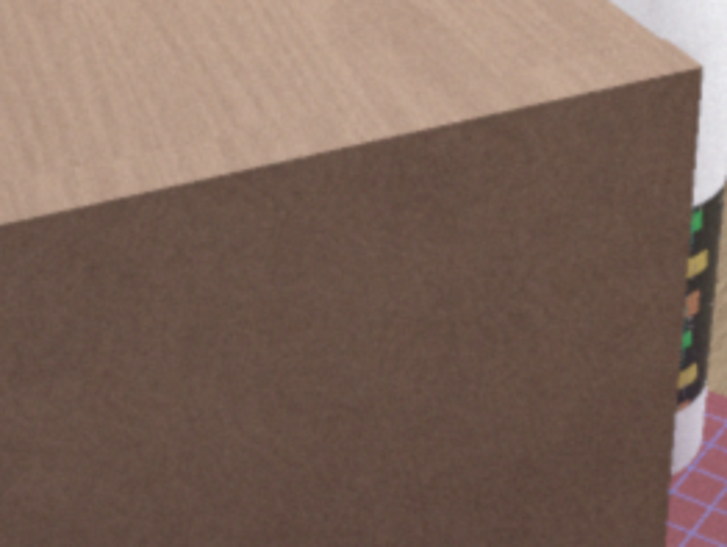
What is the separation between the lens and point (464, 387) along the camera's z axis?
31.4 centimetres

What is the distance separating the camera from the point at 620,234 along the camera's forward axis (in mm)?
305

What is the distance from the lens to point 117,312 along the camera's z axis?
0.27 meters

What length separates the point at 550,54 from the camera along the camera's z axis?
0.990 feet

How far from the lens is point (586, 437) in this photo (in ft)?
1.10

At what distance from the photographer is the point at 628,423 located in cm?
33.8
